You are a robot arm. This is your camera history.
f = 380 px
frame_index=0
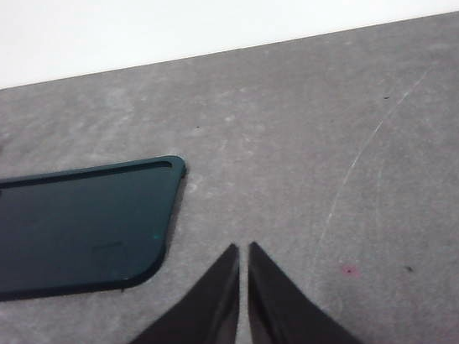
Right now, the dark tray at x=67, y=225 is 26.8cm from the gripper tips.
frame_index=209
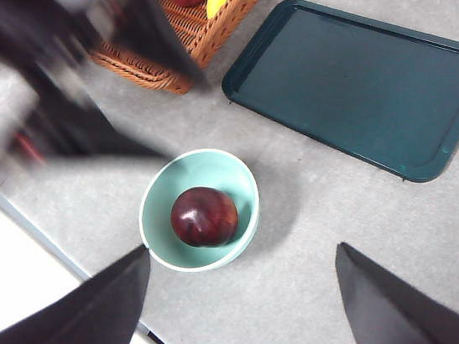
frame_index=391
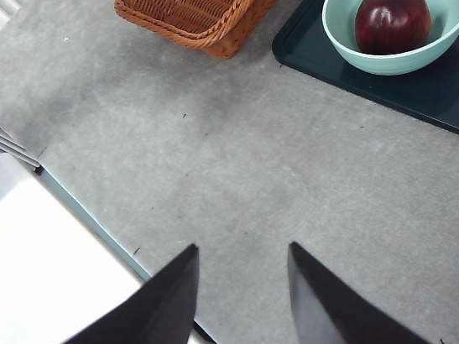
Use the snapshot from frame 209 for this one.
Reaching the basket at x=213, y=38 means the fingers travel 3.5cm left, 4.8cm up and 38.8cm forward.
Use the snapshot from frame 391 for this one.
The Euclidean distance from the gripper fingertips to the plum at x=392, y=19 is 27.4cm.
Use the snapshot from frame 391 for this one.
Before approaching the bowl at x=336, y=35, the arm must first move 8.6cm right and 5.7cm up.
